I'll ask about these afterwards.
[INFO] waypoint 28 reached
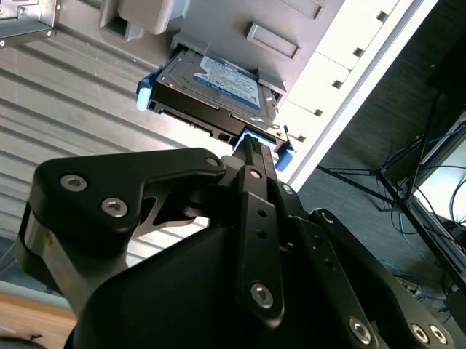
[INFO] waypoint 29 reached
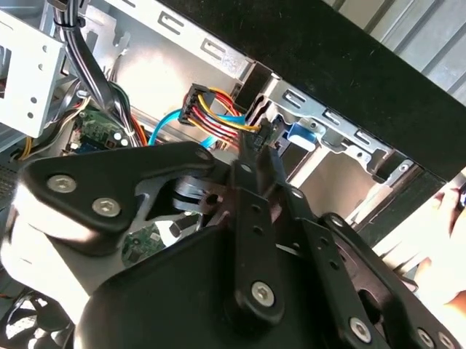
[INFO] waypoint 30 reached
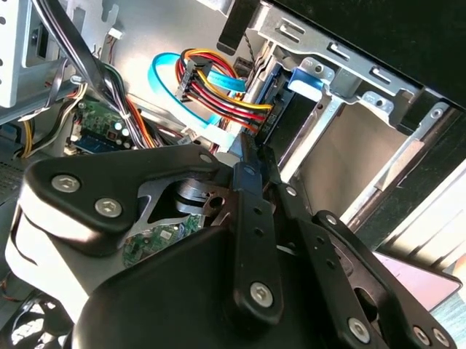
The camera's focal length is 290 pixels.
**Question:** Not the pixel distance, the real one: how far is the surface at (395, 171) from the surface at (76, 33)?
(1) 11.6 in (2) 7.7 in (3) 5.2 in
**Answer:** (2) 7.7 in

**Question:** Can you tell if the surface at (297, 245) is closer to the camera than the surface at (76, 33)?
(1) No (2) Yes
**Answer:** (2) Yes

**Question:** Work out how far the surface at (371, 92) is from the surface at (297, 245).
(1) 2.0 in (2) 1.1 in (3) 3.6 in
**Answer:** (3) 3.6 in

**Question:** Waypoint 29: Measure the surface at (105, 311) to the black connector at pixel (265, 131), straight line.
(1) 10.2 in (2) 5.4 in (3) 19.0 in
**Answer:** (2) 5.4 in

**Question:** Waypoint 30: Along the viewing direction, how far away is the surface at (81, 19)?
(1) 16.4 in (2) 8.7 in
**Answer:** (2) 8.7 in

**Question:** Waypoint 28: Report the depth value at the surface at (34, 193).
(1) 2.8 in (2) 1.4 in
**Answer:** (1) 2.8 in

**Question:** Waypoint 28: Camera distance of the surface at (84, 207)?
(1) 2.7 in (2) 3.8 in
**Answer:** (1) 2.7 in

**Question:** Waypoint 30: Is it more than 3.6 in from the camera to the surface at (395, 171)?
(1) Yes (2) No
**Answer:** (1) Yes

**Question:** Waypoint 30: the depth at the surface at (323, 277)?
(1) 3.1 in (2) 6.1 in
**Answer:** (1) 3.1 in

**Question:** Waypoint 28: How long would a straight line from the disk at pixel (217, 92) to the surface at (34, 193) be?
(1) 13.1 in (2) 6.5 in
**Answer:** (2) 6.5 in

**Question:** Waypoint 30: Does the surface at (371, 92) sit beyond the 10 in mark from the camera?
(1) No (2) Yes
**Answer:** (1) No

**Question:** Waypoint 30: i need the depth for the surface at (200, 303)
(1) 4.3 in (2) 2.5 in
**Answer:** (2) 2.5 in

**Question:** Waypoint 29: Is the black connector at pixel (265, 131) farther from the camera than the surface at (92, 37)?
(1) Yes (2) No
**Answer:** (2) No

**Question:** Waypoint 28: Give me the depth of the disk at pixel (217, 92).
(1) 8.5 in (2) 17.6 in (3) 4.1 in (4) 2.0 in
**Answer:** (1) 8.5 in

